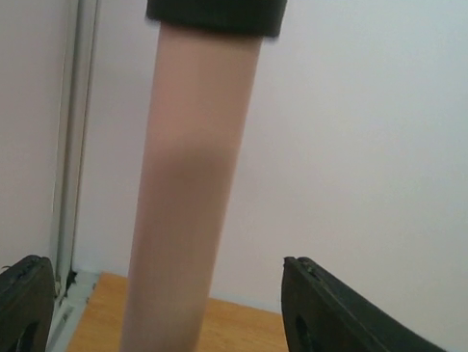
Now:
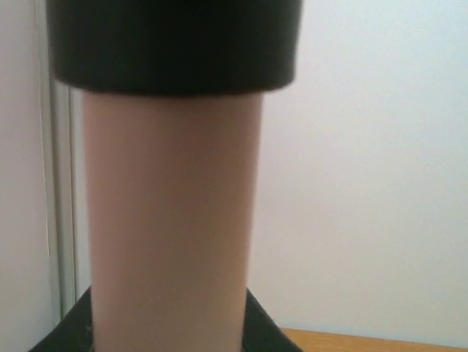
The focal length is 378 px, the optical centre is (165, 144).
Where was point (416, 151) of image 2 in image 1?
[404, 158]
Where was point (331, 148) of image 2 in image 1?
[326, 144]
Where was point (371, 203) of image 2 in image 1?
[356, 201]
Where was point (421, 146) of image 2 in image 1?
[409, 153]
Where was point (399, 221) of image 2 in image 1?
[379, 221]
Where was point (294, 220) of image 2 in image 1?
[282, 208]
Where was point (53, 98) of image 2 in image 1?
[75, 66]
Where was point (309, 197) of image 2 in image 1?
[299, 188]
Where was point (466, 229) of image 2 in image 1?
[441, 236]
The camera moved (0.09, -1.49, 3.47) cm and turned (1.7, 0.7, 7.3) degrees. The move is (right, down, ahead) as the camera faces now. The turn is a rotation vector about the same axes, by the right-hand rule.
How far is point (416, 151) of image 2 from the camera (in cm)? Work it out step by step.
In image 1: (404, 158)
Lens distortion: small
Corrected for the turn = (404, 158) rotated by (-1.7, -0.7, -7.3) degrees = (398, 139)
Parallax in x = 398 - 416 = -18 px
Pixels from centre = 398 - 165 = 233 px
Depth = (focal length * move right - pixels from centre * move ahead) / parallax = (378 * 0.09 - 233 * 3.47) / (-18) = (34.02 - 808.51) / (-18) = -774.49 / (-18) = 43.0 cm
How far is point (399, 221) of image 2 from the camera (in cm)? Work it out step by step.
In image 1: (379, 221)
Lens distortion: small
Corrected for the turn = (379, 221) rotated by (-1.7, -0.7, -7.3) degrees = (383, 205)
Parallax in x = 383 - 399 = -16 px
Pixels from centre = 383 - 165 = 218 px
Depth = (focal length * move right - pixels from centre * move ahead) / parallax = (378 * 0.09 - 218 * 3.47) / (-16) = (34.02 - 756.46) / (-16) = -722.44 / (-16) = 45.2 cm
